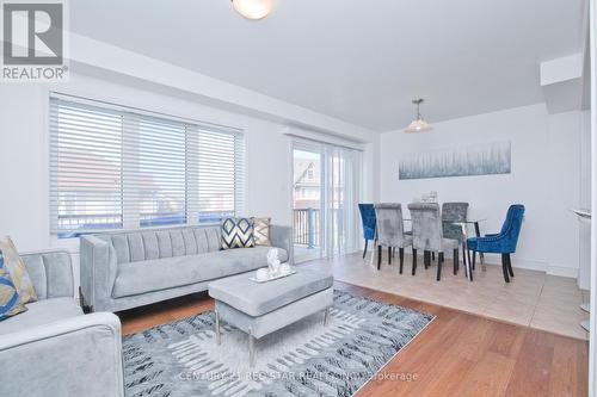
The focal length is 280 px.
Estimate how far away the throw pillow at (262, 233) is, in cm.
368.9
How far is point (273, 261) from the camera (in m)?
2.232
